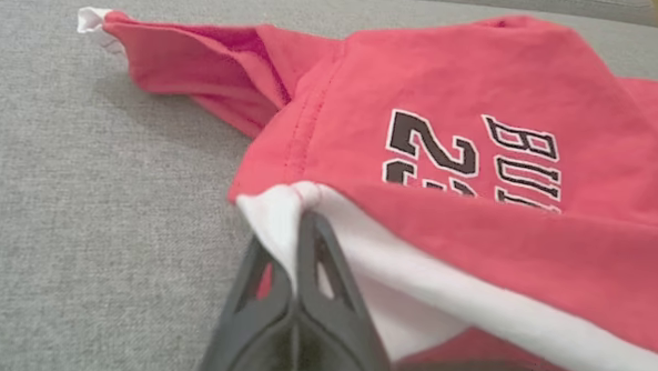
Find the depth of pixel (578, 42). From the lens, pixel (578, 42) is about 0.200m away.
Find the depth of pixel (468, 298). From the lens, pixel (468, 298) is about 0.114m away.
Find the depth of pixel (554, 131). From the lens, pixel (554, 131) is about 0.191m away.
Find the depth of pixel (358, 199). From the lens, pixel (358, 199) is about 0.116m away.
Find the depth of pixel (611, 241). From the lens, pixel (611, 241) is about 0.144m away.
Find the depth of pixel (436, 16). From the lens, pixel (436, 16) is about 0.356m away.
